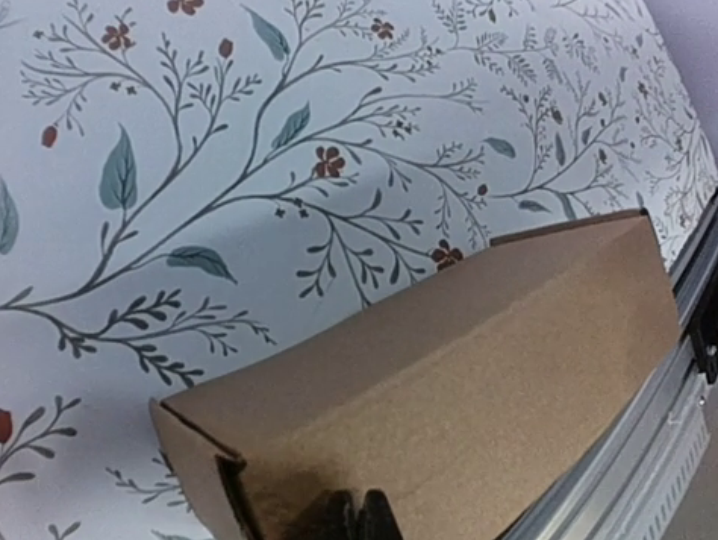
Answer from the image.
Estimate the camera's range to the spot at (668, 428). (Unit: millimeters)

345 mm

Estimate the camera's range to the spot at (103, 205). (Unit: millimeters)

165 mm

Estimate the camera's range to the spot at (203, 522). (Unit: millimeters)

158 mm

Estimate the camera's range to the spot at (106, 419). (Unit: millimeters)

155 mm

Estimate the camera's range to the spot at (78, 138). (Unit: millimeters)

163 mm

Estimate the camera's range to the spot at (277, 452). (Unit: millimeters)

92 mm

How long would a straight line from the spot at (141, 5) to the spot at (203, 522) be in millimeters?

200 mm

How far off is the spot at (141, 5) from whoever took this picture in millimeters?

181 mm

